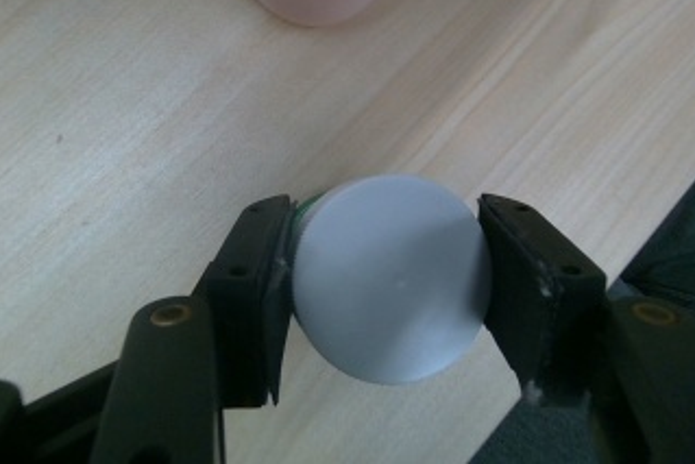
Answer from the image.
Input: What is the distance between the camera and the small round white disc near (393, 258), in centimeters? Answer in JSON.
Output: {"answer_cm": 8}
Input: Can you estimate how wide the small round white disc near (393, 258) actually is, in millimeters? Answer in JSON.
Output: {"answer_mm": 34}
